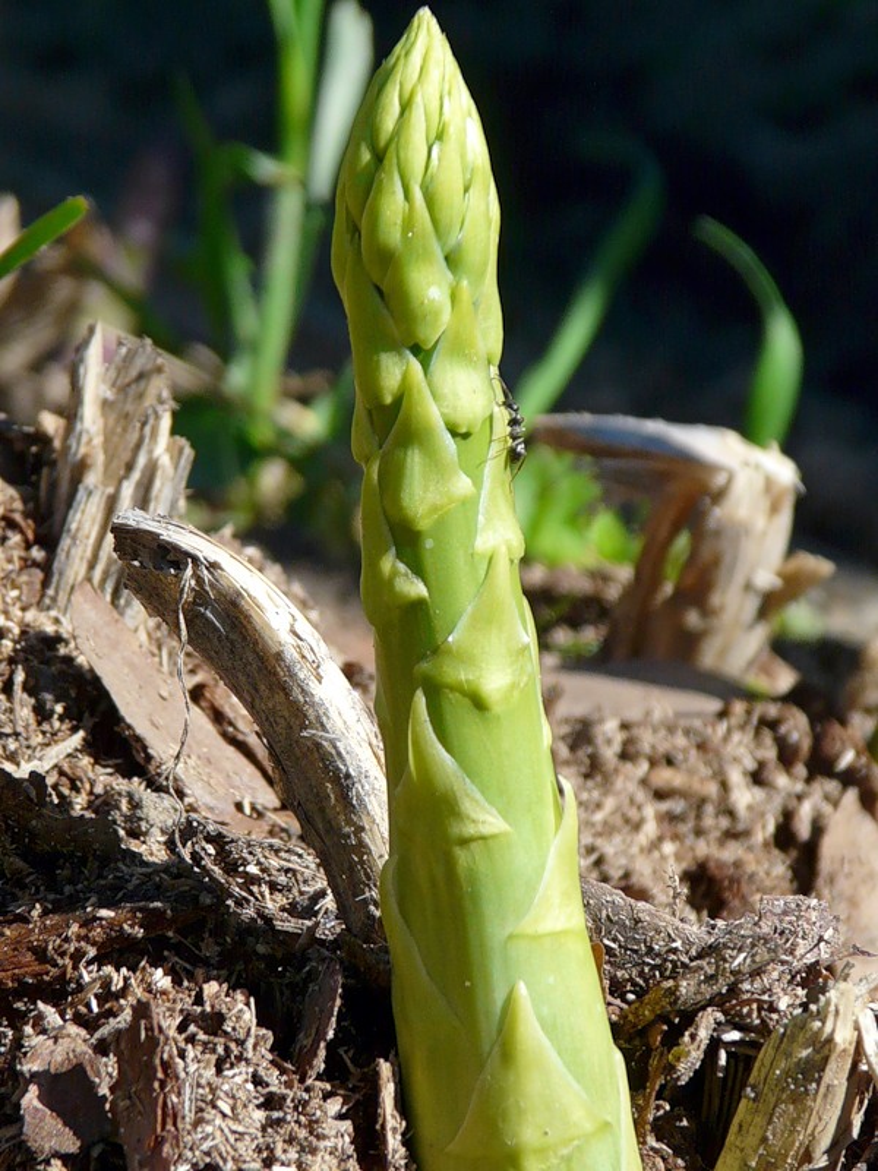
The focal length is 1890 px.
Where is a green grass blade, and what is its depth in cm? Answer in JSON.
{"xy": [218, 234], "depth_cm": 24.0}
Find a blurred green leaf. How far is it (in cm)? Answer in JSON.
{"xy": [597, 280], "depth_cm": 22.9}
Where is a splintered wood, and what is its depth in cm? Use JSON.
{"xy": [716, 527], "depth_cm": 17.4}
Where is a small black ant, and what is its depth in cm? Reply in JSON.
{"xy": [514, 426], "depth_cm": 12.8}
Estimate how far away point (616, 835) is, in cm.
14.7
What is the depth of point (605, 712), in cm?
16.3
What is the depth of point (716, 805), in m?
0.15
